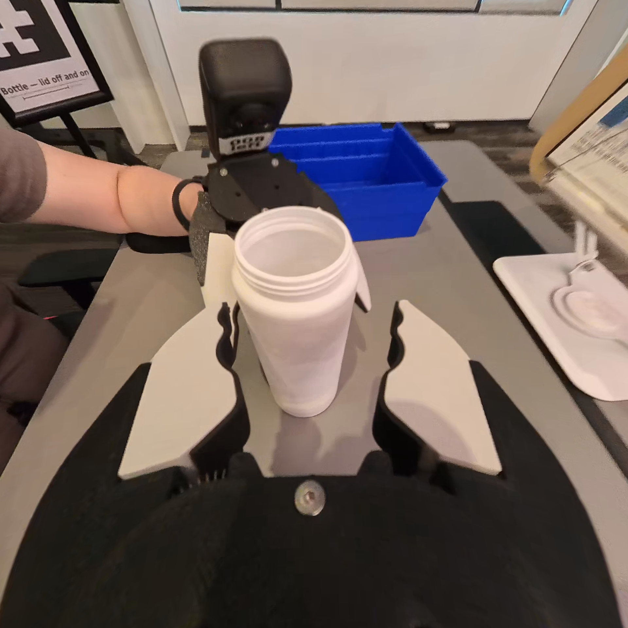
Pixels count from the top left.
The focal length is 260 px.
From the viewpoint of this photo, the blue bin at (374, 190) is 359 millimeters away.
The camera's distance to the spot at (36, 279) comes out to 531 millimeters.
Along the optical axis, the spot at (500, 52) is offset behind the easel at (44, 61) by 1644 millimeters.
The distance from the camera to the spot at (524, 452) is 62 millimeters.
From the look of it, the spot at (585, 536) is 49 millimeters from the camera.
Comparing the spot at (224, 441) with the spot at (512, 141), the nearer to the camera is the spot at (224, 441).
